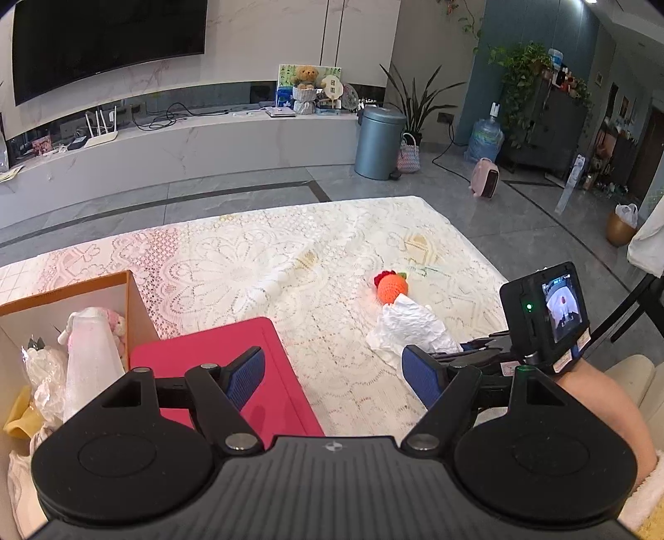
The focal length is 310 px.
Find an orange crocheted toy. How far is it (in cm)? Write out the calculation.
Position in the image: (390, 283)
Opposite edges: (376, 289), (407, 283)
Span in the image = sqrt((407 - 376)^2 + (289 - 283)^2) = 32 px
Physical span: about 4.3 cm
Depth = focal length * physical span / span in the image = 310 * 4.3 / 32 = 41.7 cm
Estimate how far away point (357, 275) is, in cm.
46.4
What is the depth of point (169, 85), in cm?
132.1
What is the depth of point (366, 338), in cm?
38.1
